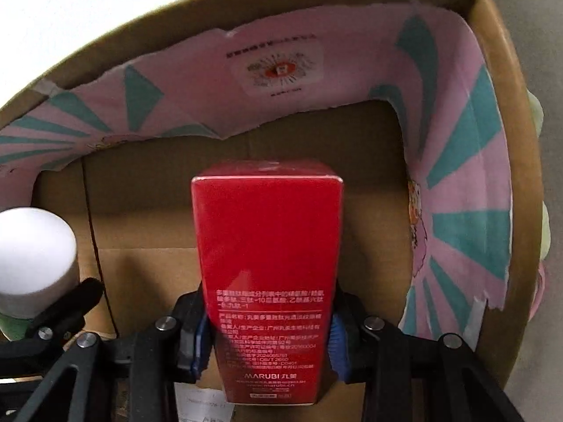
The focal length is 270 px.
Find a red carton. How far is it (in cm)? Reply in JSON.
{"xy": [268, 221], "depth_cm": 7.6}
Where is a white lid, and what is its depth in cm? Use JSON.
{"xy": [37, 261], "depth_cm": 9.8}
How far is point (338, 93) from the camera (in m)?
0.11
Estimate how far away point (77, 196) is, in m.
0.17
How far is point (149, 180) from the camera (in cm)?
16.0
